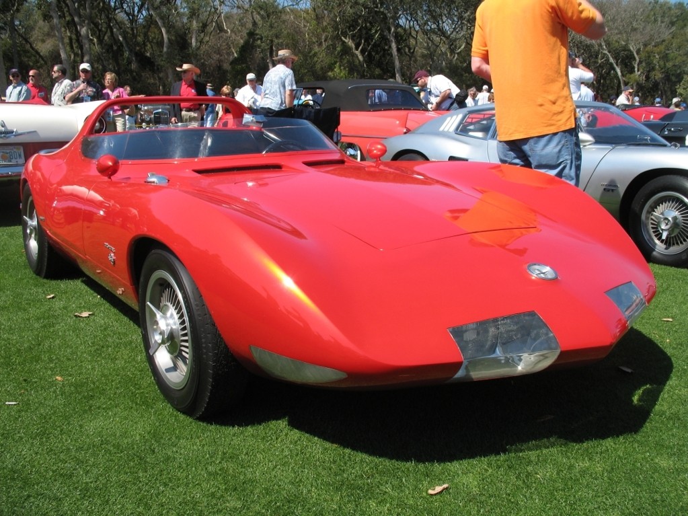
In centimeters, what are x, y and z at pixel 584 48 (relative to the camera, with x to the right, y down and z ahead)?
(1627, -1418, 4456)

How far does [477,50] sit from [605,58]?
47416 mm

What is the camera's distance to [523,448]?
7.18 feet

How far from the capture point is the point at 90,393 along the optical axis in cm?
263

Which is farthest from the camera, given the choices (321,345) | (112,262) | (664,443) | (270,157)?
(270,157)

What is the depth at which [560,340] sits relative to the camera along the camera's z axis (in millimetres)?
2006

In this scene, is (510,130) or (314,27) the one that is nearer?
(510,130)

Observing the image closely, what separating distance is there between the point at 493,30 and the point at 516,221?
5.29ft

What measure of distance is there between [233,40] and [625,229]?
3983 centimetres

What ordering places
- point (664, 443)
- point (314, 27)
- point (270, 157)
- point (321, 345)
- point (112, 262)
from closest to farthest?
point (321, 345) < point (664, 443) < point (112, 262) < point (270, 157) < point (314, 27)

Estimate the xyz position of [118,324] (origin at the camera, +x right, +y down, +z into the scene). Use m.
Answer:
(-1.18, 0.35, 3.45)

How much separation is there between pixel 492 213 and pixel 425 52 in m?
40.8

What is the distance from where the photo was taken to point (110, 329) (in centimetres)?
338

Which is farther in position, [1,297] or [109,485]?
[1,297]

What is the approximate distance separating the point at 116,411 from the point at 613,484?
173 cm

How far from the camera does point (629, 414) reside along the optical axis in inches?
95.2

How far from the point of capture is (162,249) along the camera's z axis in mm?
2432

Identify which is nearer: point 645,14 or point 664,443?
point 664,443

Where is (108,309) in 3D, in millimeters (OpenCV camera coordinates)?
(-1324, 291, 3707)

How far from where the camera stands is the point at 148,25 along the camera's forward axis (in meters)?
36.3

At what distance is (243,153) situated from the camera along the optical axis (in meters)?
3.48

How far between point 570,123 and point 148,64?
119ft

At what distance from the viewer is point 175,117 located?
4.31 meters
